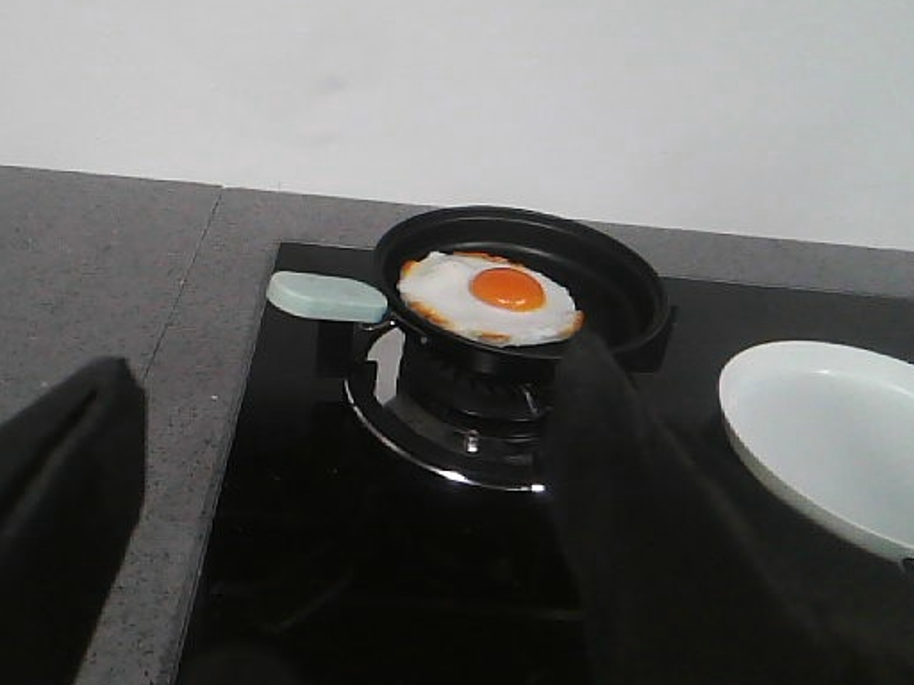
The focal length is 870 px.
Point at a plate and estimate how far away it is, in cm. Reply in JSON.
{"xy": [834, 425], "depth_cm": 53.6}
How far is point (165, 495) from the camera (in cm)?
44.4
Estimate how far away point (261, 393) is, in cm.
51.7
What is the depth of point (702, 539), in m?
0.082
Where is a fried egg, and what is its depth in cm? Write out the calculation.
Location: (488, 300)
Edges: (402, 274), (579, 324)
Apparent size = sqrt((579 - 402)^2 + (324 - 274)^2) = 184 px
Physical size: about 10.5 cm
Depth = focal length * physical size / apparent size = 870 * 10.5 / 184 = 49.6 cm
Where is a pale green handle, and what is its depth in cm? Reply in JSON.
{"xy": [315, 297], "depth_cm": 40.4}
